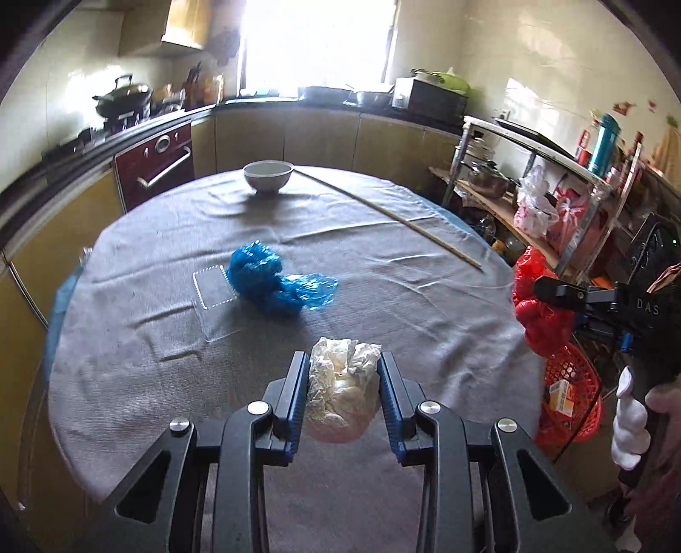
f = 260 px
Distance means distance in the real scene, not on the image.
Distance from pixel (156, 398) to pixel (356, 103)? 1968 mm
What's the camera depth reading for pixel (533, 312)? 163 mm
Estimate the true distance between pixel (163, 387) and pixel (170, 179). 932 mm
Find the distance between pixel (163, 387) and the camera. 217 mm
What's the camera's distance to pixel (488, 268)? 447 mm
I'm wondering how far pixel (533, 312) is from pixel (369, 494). 204 mm
